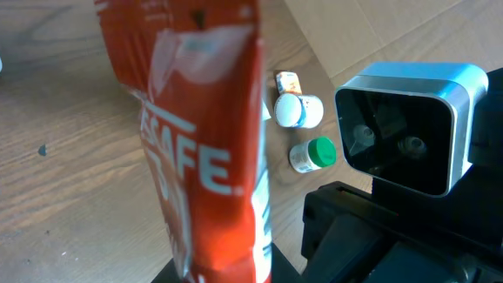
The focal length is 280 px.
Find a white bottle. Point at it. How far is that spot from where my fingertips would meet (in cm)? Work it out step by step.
Where the fingertips would meet: pixel (223, 257), depth ≈ 9.5 cm
White bottle: pixel (298, 108), depth ≈ 62.1 cm
Forward = object depth − fingertip depth = 62.1 − 9.5 = 52.6 cm
Right of the fingertips ≈ 16.0 cm
Down from the fingertips ≈ -14.0 cm
Distance = √(forward² + right² + down²) = √(52.6² + 16.0² + (-14.0)²) = 56.7 cm
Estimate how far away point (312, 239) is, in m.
0.147
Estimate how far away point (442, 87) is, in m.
0.086
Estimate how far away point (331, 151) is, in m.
0.624
